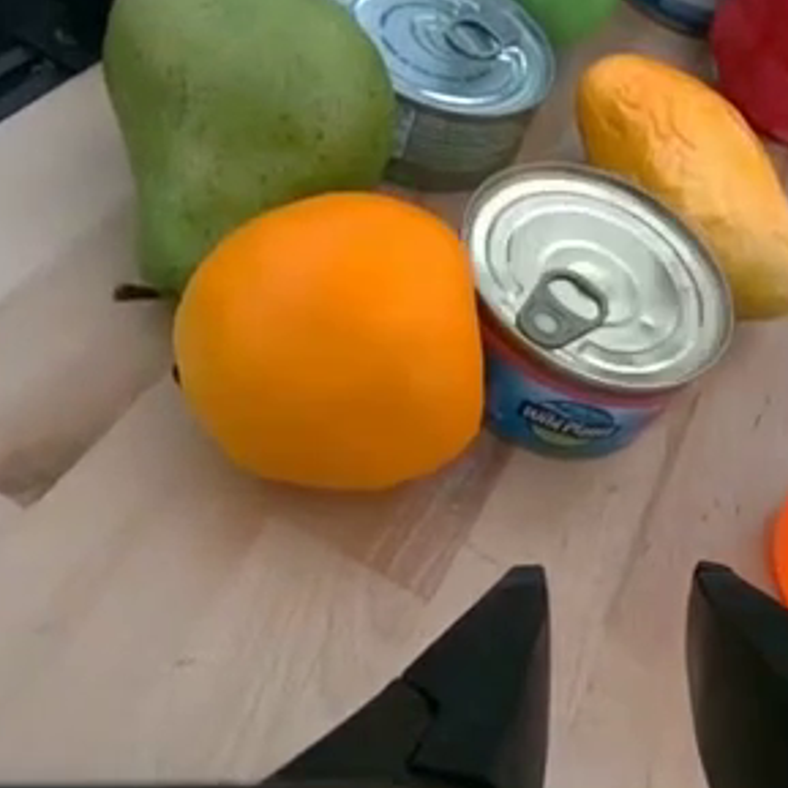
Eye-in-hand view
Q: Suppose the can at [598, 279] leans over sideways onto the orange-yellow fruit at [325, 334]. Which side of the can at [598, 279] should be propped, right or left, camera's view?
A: Left
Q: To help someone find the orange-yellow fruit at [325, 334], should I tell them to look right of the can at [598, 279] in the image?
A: No
